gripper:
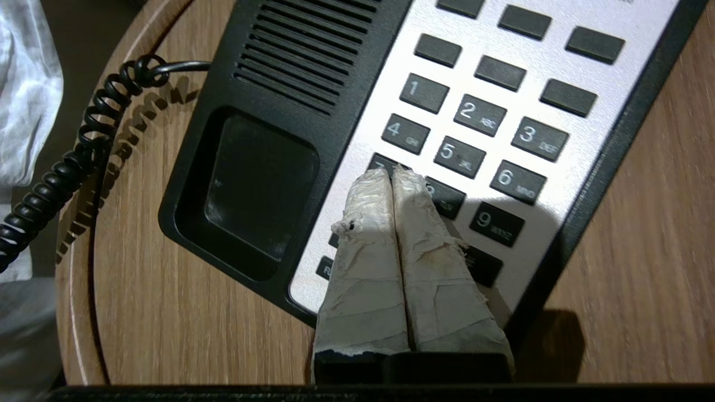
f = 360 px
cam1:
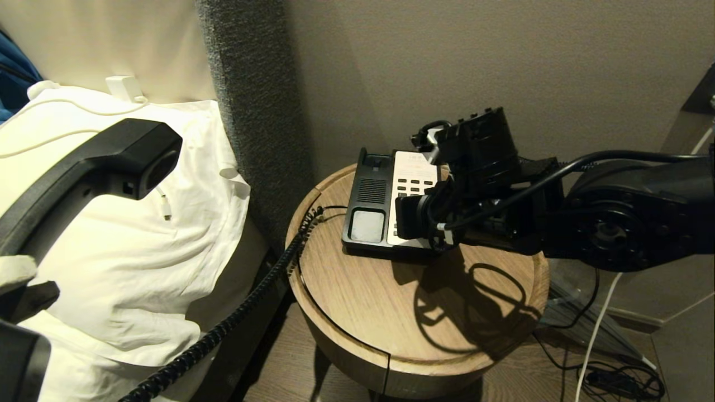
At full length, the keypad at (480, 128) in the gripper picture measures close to 1.5 cm.
